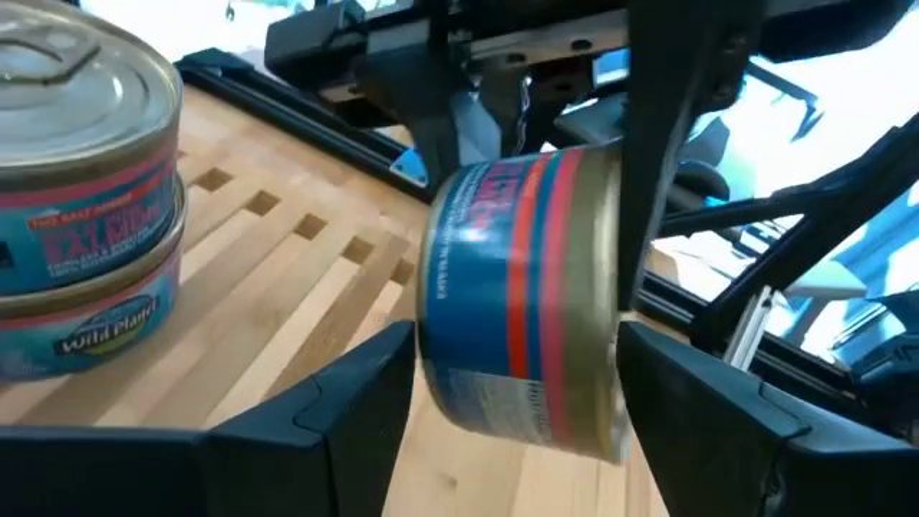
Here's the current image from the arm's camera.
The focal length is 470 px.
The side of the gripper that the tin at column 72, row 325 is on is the left.
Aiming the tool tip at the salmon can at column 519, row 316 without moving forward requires 0.1 in to the right and 0.4 in up.
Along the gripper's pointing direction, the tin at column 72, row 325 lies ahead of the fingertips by 0.9 in.
